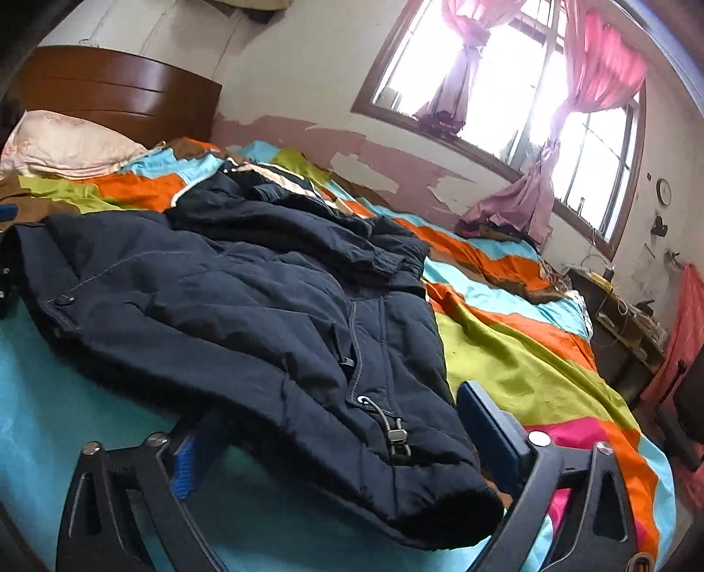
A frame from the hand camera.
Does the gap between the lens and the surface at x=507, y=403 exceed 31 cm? no
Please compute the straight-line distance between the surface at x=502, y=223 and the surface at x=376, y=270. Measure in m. 1.074 m
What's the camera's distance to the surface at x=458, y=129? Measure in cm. 104.0 cm
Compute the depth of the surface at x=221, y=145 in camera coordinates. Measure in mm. 1329 mm
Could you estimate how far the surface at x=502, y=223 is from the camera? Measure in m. 1.120 m
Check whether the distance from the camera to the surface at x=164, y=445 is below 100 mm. yes
